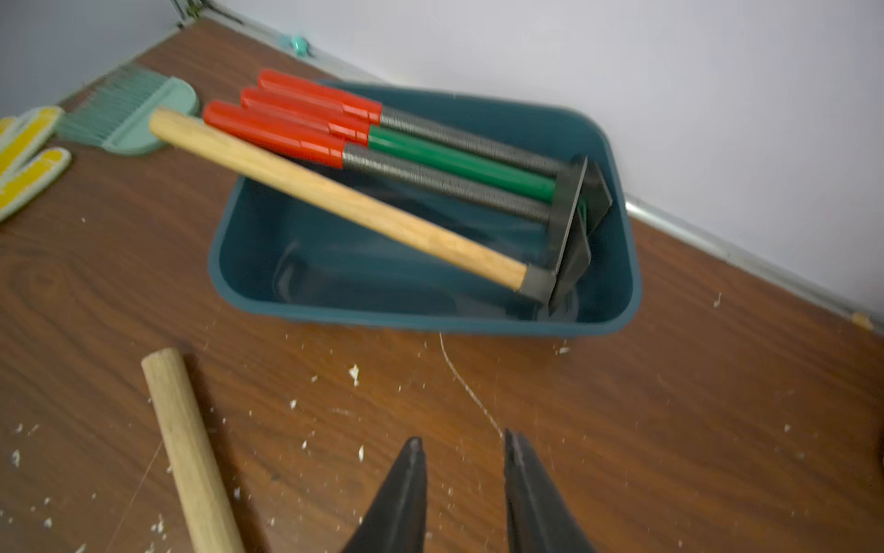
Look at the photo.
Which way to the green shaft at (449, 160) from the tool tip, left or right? Left, I think.
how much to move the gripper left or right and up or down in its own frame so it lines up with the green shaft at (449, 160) You'd move 1.0 cm left and 4.9 cm up.
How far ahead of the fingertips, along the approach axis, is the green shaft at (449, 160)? Still 26.7 cm.
